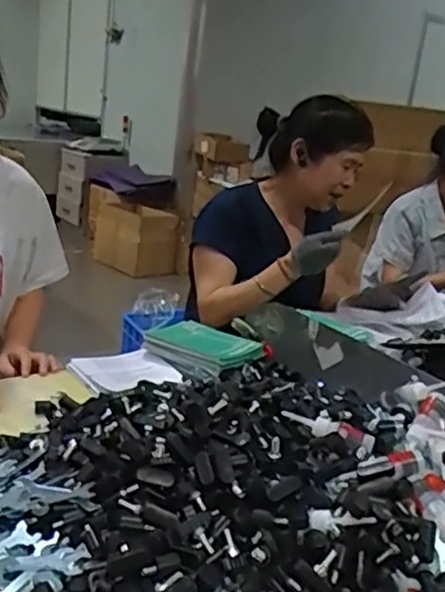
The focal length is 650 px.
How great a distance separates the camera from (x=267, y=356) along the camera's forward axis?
1148mm

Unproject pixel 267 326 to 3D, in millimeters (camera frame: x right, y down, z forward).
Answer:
(80, 54, 1158)

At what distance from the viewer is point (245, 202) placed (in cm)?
144.9

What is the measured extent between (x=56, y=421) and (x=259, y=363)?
1.392 ft

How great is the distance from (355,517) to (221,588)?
141 millimetres

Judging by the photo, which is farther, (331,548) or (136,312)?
(136,312)

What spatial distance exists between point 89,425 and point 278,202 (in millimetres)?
808

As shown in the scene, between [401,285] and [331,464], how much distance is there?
0.75 m

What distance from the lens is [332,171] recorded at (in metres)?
1.40

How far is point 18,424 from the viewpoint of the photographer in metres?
0.90

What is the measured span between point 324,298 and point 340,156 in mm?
358

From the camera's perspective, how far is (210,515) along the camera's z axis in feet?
2.04

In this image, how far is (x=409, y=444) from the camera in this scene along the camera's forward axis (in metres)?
0.79

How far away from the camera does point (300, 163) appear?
142.9 centimetres

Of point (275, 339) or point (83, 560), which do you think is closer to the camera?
point (83, 560)

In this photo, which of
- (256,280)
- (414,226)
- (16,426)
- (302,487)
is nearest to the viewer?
(302,487)

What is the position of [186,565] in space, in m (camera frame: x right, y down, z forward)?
(-0.032, 0.241, 0.577)

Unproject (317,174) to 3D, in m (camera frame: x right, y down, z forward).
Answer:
(0.205, -0.263, 1.403)

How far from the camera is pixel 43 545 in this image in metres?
0.63

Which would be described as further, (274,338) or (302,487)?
(274,338)

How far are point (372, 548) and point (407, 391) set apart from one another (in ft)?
1.04

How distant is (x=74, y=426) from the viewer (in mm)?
779

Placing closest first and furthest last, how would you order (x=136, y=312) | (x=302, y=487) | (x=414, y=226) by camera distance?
(x=302, y=487)
(x=414, y=226)
(x=136, y=312)
